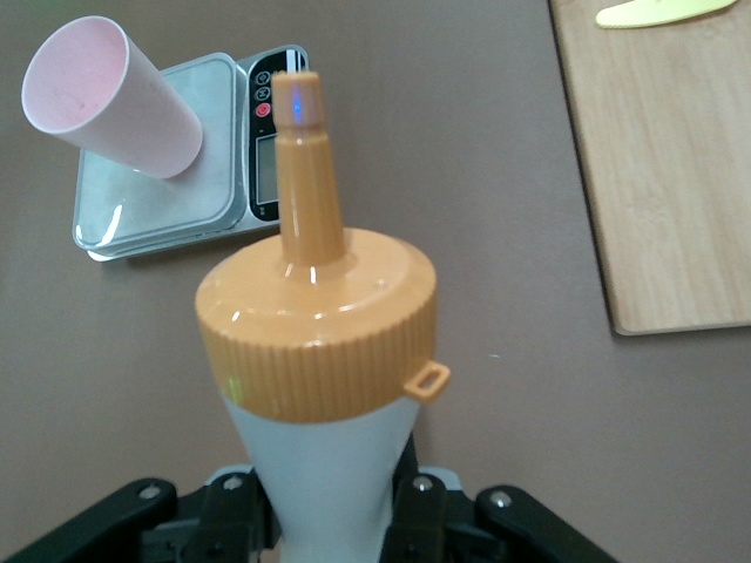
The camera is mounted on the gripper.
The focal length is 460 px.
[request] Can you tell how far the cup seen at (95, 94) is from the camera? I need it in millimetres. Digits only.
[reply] 294
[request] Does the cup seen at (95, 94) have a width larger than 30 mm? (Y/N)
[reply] Y
